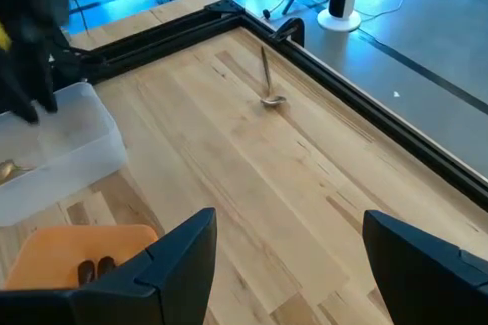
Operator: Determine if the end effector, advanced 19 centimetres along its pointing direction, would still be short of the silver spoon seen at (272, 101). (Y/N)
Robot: Y.
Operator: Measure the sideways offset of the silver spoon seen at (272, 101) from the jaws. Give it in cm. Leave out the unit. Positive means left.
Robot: +0.5
